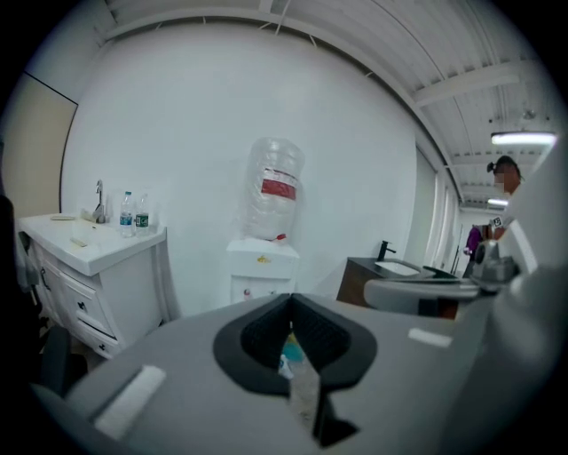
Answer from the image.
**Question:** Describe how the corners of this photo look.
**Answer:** The corners are black, as the wide fisheye view fades into a dark rounded border.

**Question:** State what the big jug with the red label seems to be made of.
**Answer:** It seems to be made of clear plastic.

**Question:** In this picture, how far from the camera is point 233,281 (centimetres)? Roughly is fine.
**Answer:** 47

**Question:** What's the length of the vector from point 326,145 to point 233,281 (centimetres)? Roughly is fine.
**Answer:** 93

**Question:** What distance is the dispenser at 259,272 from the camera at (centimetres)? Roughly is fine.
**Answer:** 48

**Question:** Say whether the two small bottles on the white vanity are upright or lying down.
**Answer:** Upright

